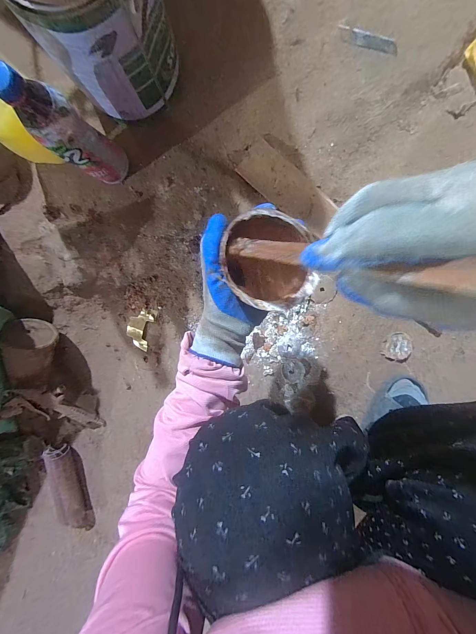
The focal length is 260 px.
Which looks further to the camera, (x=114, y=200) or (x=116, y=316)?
(x=116, y=316)

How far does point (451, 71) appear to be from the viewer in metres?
0.457

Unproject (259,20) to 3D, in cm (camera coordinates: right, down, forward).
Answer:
(3.4, -47.4, 42.0)

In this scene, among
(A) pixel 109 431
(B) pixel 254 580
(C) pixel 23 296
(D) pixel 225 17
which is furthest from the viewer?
(A) pixel 109 431

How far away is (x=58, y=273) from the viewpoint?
498 mm

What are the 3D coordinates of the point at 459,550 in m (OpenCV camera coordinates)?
(0.173, 0.183, 0.205)

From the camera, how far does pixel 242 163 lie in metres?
0.466

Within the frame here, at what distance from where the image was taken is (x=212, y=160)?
46.1cm

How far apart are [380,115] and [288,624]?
2.183 feet

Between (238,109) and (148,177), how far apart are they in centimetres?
19.4

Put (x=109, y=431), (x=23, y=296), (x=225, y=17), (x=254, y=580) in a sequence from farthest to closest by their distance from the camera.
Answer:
(x=109, y=431)
(x=23, y=296)
(x=225, y=17)
(x=254, y=580)

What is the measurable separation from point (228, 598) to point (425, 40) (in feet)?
2.469

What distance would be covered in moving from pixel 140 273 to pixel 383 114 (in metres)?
0.531

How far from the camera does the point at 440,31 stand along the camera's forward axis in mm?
432

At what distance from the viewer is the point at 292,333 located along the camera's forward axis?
1.739 feet

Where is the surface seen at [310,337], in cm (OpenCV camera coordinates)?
(14.6, 4.1, 53.0)

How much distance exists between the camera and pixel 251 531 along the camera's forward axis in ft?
0.517

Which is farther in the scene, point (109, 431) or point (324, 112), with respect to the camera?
point (109, 431)

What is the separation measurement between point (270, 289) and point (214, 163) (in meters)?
0.306

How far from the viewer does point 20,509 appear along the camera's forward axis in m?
0.590

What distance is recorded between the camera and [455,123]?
0.477m

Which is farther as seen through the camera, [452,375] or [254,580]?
[452,375]

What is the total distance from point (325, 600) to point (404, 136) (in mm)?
652
